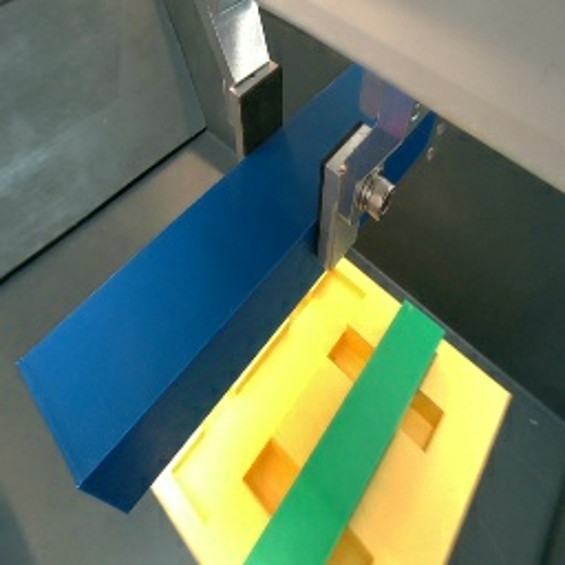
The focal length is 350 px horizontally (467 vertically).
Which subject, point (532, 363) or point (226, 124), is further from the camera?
point (226, 124)

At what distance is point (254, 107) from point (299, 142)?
2.2 cm

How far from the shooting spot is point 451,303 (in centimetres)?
35.8

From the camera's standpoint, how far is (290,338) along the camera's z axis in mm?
315

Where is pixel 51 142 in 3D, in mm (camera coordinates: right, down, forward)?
(-278, -130, 423)

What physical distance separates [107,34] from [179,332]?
0.476 m

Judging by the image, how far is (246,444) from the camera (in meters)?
0.270

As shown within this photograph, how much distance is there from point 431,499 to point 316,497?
88 millimetres

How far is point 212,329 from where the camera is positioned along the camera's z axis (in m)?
0.111

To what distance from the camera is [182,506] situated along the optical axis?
240 mm

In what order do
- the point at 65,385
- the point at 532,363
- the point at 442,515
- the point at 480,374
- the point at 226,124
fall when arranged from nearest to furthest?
the point at 65,385
the point at 442,515
the point at 480,374
the point at 532,363
the point at 226,124

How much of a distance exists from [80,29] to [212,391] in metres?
0.475

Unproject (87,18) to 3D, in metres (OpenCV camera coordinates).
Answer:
(-0.246, -0.258, 0.444)

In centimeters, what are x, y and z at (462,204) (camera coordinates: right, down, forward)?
(16.6, -5.2, 30.5)

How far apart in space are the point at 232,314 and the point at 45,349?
59 mm

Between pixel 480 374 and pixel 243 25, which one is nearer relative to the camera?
pixel 243 25

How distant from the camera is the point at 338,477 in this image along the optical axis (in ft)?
0.738

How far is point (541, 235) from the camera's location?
26.9cm

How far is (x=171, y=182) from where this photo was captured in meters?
0.479

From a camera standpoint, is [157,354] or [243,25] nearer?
[157,354]

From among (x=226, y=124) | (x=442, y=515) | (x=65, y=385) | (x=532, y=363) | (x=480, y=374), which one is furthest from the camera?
(x=226, y=124)

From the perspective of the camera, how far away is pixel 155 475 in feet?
0.399
